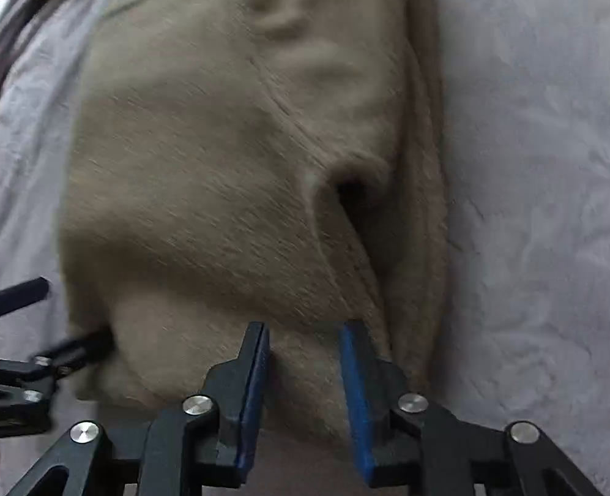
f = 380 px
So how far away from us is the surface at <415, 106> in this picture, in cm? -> The depth is 11.9 cm.
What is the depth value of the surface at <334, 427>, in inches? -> That's 4.2 in.
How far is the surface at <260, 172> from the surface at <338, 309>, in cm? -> 5.2 cm or so.
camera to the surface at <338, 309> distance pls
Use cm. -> The surface at <338, 309> sits about 10.8 cm away.
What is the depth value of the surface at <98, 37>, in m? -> I'd say 0.200 m.
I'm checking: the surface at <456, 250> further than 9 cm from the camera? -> Yes.
